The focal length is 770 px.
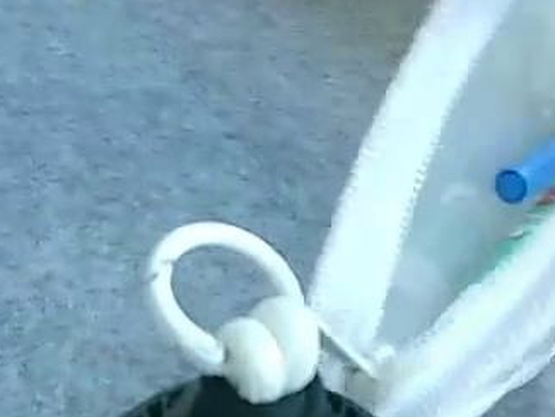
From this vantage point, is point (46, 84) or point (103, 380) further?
point (46, 84)

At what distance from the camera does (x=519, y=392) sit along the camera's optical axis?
0.907ft

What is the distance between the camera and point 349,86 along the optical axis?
17.90 inches

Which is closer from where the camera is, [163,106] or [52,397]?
[52,397]

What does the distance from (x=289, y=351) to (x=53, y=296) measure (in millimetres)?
200

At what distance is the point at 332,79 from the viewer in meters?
0.458

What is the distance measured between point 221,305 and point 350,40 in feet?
0.869

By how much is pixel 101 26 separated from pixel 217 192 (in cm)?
17.7

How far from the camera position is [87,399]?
0.252m

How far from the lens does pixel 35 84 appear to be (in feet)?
1.347

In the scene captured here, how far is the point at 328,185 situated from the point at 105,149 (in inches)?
4.24

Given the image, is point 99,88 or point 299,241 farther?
point 99,88

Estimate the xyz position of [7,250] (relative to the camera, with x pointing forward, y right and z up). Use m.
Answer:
(0.305, -0.106, -0.017)

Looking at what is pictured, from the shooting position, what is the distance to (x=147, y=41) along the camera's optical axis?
0.466 meters

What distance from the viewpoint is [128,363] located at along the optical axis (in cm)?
26.6

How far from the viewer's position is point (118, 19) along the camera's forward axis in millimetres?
485

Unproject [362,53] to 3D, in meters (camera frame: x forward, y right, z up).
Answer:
(0.492, 0.054, 0.097)
